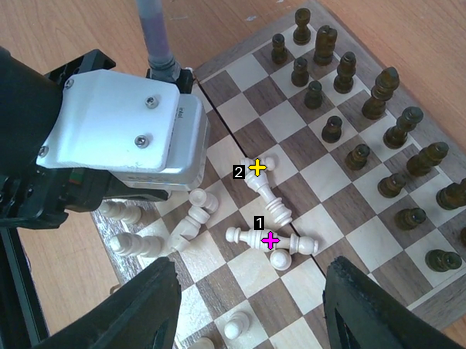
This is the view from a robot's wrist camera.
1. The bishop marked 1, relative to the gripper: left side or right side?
right
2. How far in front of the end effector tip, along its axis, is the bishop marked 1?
10 centimetres
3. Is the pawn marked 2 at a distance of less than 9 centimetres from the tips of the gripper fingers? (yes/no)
no
